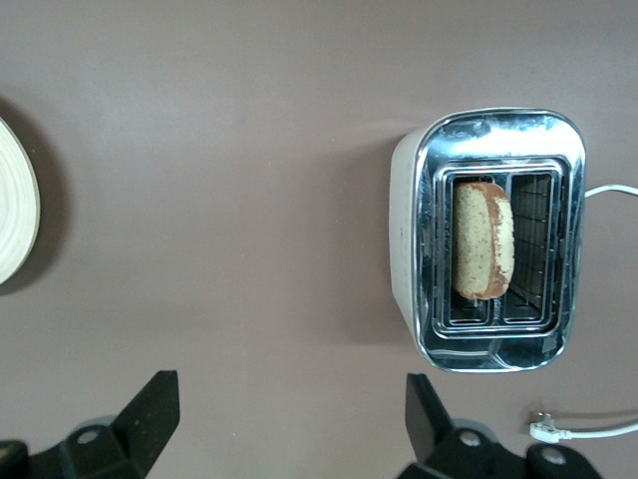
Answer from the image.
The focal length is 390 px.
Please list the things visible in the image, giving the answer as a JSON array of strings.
["toaster", "slice of bread", "white power plug", "white cable", "round white object", "black gripper fingers"]
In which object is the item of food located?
The slice of bread is in the toaster.
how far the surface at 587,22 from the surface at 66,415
92.5 centimeters
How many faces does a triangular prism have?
A triangular prism has five faces.
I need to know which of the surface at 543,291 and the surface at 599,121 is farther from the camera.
the surface at 599,121
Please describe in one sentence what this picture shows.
The picture shows a view from above of a toaster holding a slice of bread on a plain greyish surface, with a power plug, part of a round white object and two black gripper fingers at the edges.
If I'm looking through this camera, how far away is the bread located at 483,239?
33.0 centimeters
